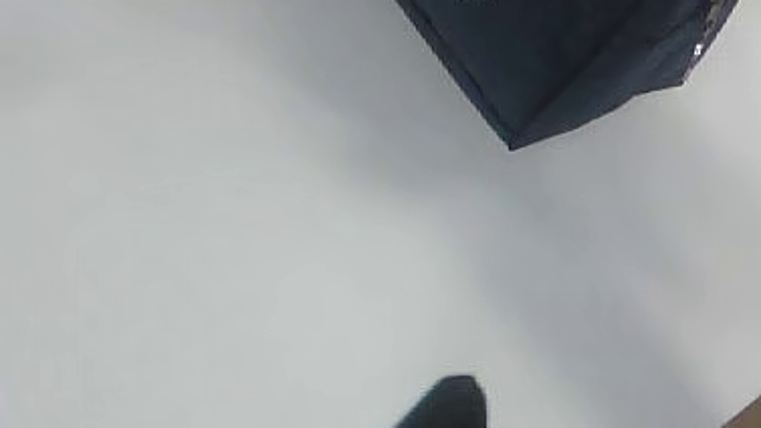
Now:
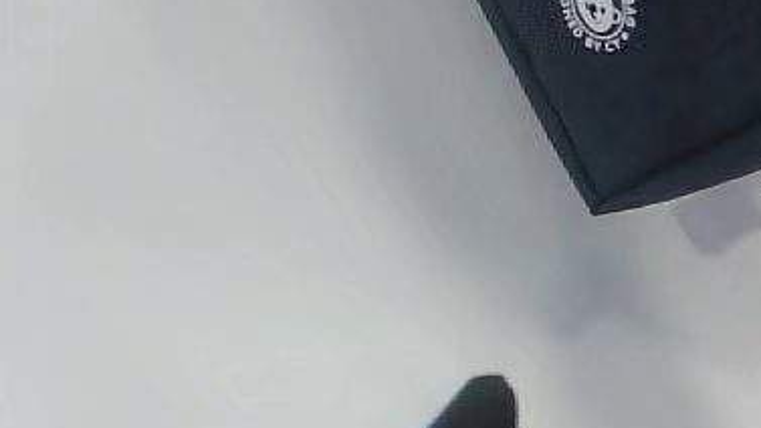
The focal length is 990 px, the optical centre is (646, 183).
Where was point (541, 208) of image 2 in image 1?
[455, 148]
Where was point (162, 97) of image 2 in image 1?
[99, 92]
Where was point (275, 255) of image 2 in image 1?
[215, 213]
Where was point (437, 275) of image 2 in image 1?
[364, 215]
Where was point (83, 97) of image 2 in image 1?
[31, 100]
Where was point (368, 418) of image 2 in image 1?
[315, 343]
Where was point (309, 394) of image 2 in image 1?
[260, 328]
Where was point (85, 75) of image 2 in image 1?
[31, 82]
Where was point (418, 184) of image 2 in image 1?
[338, 140]
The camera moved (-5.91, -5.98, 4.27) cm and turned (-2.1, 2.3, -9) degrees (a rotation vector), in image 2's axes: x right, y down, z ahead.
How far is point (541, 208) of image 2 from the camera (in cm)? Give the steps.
Same point in image 1: (455, 148)
Lens distortion: small
Corrected for the turn = (455, 148) rotated by (2.1, -2.3, 9) degrees = (424, 78)
Shift in y = 78 - 208 = -130 px
Pixels from centre = 78 - 183 = -105 px
Depth = (focal length * move down - pixels from centre * move ahead) / shift = (990 * (-5.98) - (-105) * 4.27) / (-130) = (-5920.2 - (-448.35)) / (-130) = -5471.85 / (-130) = 42.1 cm
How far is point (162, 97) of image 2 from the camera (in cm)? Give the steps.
Same point in image 1: (99, 92)
Lens distortion: small
Corrected for the turn = (99, 92) rotated by (2.1, -2.3, 9) degrees = (67, -37)
Shift in y = -37 - 97 = -134 px
Pixels from centre = -37 - 183 = -220 px
Depth = (focal length * move down - pixels from centre * move ahead) / shift = (990 * (-5.98) - (-220) * 4.27) / (-134) = (-5920.2 - (-939.4)) / (-134) = -4980.8 / (-134) = 37.2 cm
